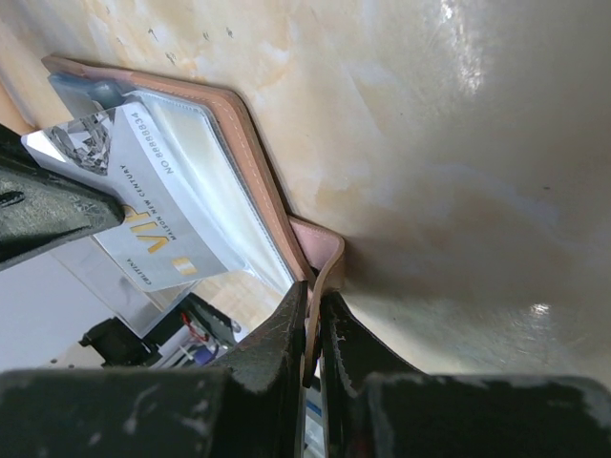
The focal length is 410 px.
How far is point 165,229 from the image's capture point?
179 millimetres

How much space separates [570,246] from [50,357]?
0.973m

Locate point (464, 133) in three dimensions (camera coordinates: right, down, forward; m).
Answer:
(0.024, -0.015, 0.062)

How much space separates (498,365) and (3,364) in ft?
3.084

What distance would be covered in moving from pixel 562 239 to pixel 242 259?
0.133m

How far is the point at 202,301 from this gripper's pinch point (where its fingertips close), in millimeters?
375

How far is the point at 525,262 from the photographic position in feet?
0.233

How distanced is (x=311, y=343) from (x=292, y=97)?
6.0 centimetres

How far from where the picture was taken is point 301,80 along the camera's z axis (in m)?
0.081

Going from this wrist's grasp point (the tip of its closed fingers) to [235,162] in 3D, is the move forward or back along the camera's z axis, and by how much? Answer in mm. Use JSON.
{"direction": "back", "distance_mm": 31}

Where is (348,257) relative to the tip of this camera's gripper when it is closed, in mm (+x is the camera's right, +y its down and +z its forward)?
(9, -13, -28)

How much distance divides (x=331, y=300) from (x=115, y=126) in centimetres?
9.6

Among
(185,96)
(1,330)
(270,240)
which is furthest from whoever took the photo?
(1,330)

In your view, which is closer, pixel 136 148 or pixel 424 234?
pixel 424 234

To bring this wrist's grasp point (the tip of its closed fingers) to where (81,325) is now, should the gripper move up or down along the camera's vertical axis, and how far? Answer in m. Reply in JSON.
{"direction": "down", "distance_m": 0.176}

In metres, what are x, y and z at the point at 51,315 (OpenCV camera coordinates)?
(-0.495, 0.168, 0.821)

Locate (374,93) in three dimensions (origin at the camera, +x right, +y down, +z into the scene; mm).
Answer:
(12, -23, 70)

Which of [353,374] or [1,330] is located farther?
[1,330]

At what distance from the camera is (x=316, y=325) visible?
4.33 inches

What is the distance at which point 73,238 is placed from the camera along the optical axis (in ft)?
0.566

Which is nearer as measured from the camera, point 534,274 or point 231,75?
point 534,274

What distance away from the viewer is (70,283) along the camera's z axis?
0.832 m

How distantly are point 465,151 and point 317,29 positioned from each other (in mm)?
32

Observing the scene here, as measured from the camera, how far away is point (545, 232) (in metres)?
0.063

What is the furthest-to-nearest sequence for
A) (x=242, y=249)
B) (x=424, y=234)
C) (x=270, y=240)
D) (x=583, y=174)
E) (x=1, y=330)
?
1. (x=1, y=330)
2. (x=242, y=249)
3. (x=270, y=240)
4. (x=424, y=234)
5. (x=583, y=174)

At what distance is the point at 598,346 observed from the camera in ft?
0.236

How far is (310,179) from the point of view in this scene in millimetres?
105
